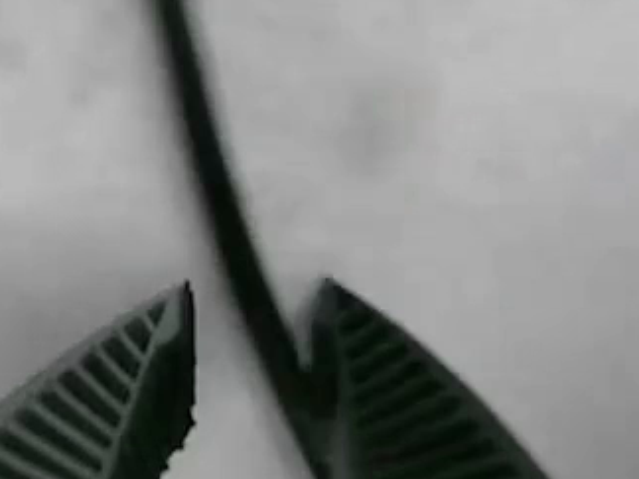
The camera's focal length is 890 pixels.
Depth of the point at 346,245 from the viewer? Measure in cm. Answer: roughly 12.4 centimetres
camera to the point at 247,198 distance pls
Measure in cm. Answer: roughly 11.9 centimetres
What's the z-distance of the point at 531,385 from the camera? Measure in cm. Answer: roughly 13.6 centimetres
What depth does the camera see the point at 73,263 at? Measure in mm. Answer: roughly 122 millimetres
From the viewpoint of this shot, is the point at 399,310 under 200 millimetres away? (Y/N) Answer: Y
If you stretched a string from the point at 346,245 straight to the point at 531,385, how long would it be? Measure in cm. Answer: roughly 3.6 centimetres
